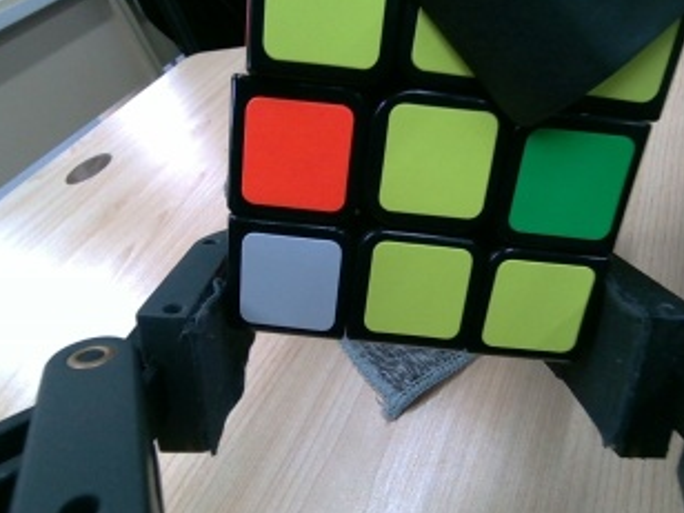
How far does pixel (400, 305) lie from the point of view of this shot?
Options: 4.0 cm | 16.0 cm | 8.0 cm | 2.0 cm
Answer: 8.0 cm
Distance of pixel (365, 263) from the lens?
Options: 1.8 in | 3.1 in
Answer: 3.1 in
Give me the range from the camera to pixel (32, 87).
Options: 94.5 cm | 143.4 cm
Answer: 143.4 cm
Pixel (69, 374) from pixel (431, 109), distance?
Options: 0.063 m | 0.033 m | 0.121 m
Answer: 0.063 m
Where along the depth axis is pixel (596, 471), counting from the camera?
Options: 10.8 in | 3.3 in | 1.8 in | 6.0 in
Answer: 6.0 in
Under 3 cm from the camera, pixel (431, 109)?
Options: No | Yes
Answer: No
